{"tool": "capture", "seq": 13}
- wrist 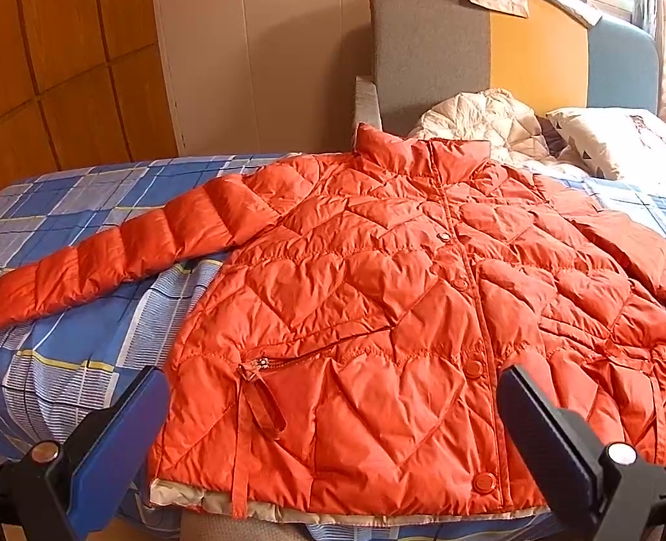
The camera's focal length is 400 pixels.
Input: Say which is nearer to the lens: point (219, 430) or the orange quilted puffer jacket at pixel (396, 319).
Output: The nearer to the camera, of point (219, 430) and the orange quilted puffer jacket at pixel (396, 319), is point (219, 430).
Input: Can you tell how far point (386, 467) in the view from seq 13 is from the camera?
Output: Measured from the camera, point (386, 467) in the view from seq 13 is 24.8 cm away.
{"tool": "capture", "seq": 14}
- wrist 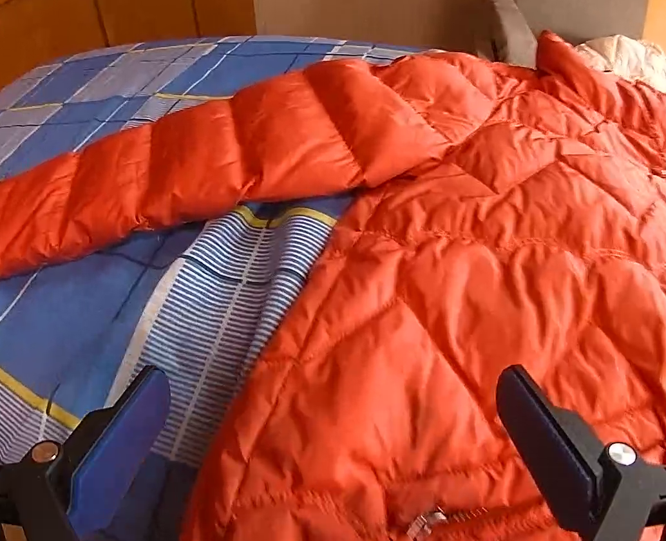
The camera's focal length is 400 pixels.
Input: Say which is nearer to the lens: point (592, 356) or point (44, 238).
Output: Out of point (592, 356) and point (44, 238), closest to the camera is point (592, 356).
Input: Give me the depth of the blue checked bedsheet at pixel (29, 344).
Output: In camera coordinates, the blue checked bedsheet at pixel (29, 344) has a depth of 19.0 cm.
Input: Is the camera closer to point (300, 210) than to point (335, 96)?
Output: yes
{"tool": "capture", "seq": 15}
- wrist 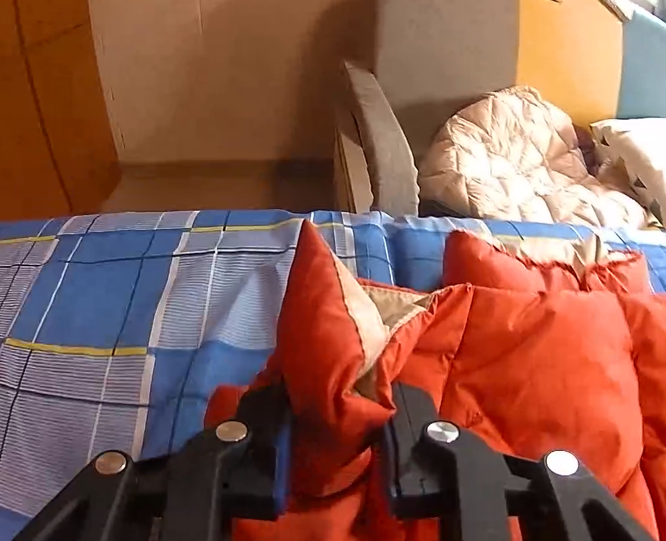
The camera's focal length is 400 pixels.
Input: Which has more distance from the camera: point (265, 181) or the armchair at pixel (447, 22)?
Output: Depth comparison of the armchair at pixel (447, 22) and point (265, 181): the farther is point (265, 181).
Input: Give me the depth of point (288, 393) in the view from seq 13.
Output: The camera sees point (288, 393) in the view from seq 13 at a depth of 29.3 cm.
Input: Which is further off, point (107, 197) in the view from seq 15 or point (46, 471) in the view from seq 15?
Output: Of point (107, 197) in the view from seq 15 and point (46, 471) in the view from seq 15, the more remote from the camera is point (107, 197) in the view from seq 15.
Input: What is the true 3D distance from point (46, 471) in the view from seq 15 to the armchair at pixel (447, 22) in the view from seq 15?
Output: Point (46, 471) in the view from seq 15 and the armchair at pixel (447, 22) in the view from seq 15 sit about 106.9 cm from each other.
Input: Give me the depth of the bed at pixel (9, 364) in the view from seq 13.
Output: The depth of the bed at pixel (9, 364) in the view from seq 13 is 34.3 cm.
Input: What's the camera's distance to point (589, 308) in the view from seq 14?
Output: The camera is separated from point (589, 308) in the view from seq 14 by 16.6 cm.
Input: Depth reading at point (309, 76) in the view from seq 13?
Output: From the lens, point (309, 76) in the view from seq 13 is about 150.6 cm away.
